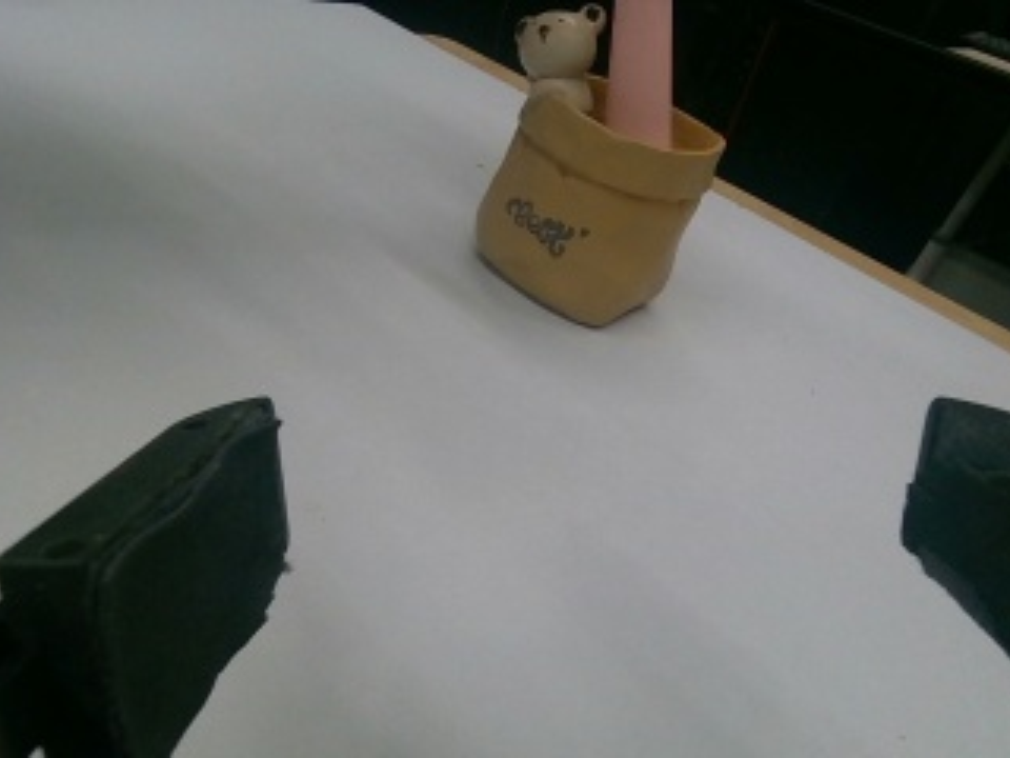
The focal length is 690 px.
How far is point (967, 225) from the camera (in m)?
1.482
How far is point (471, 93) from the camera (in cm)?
49.5
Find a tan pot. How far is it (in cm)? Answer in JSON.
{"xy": [591, 197], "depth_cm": 24.8}
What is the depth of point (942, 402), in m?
0.083
